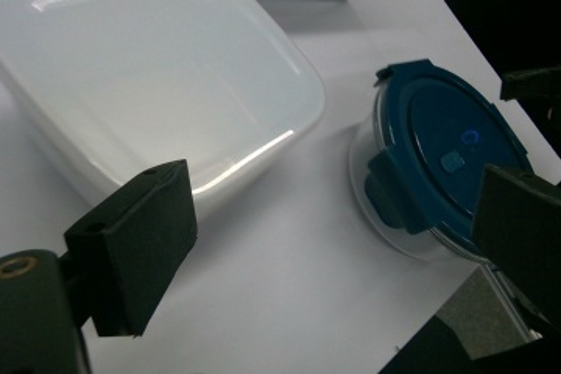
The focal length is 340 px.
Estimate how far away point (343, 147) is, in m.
0.270
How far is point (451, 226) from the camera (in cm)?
18.5
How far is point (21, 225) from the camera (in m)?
0.149
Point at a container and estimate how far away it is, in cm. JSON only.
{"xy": [433, 133], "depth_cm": 21.3}
